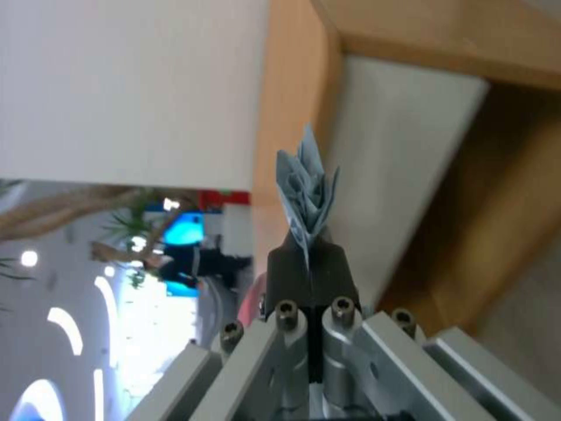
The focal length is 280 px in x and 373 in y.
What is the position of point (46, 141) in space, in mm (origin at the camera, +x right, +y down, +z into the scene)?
(-497, -112, 597)

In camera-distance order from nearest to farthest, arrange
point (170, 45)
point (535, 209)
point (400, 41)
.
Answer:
1. point (400, 41)
2. point (535, 209)
3. point (170, 45)

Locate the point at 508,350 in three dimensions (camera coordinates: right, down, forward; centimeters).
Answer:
(40.7, 18.6, 50.2)

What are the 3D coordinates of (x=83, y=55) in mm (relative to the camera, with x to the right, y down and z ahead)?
(-369, -220, 527)

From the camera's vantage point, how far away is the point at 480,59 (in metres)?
0.258

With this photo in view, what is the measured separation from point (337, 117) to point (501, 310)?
47.6 cm

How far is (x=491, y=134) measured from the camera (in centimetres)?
46.8

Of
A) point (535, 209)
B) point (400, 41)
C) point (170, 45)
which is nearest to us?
point (400, 41)

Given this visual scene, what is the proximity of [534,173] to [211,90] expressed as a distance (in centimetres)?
57.3

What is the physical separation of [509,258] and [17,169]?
968mm

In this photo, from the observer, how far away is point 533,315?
0.465m

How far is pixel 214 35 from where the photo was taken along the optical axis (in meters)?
0.551

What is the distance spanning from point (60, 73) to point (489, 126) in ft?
2.546

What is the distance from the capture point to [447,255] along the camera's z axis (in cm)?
54.9

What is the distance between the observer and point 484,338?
544mm

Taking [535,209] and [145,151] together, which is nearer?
[535,209]

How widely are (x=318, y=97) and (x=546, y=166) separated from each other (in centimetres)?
37.4

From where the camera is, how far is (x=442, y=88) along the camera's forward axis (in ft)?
0.883

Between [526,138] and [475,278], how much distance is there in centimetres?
18.9

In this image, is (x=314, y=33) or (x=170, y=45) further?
(x=170, y=45)

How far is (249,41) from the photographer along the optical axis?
569 mm

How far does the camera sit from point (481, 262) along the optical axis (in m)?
0.486
